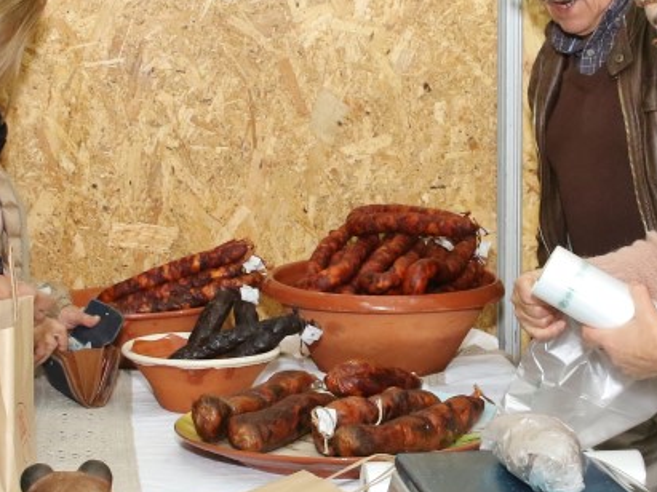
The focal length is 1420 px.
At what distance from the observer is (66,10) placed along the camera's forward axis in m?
4.03

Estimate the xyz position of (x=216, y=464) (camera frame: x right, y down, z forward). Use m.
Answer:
(-0.21, 0.42, 2.68)

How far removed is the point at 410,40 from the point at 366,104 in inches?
8.8

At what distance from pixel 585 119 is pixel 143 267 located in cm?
135

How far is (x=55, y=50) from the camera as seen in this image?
4.04m

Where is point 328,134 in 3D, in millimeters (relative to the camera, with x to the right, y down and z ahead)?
(-1, -326, 4159)

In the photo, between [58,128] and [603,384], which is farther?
[58,128]

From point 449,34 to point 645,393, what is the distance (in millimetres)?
1653

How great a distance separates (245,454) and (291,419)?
4.7 inches

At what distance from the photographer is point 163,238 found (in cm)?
414

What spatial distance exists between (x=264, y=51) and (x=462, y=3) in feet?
1.95

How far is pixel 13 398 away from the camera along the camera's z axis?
2.28m

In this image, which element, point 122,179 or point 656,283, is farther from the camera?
point 122,179

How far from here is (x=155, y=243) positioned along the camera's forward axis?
13.6ft

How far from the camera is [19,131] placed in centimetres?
406

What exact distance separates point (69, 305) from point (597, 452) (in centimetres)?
133

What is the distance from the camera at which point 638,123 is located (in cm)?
354

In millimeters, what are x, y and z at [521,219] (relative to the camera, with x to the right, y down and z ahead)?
(576, -78, 4230)

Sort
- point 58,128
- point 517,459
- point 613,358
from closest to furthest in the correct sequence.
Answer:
point 517,459 → point 613,358 → point 58,128

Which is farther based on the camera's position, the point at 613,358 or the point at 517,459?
the point at 613,358

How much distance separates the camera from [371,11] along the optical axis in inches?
162

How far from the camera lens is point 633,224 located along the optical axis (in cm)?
364

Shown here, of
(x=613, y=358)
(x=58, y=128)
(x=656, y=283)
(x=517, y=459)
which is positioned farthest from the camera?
(x=58, y=128)
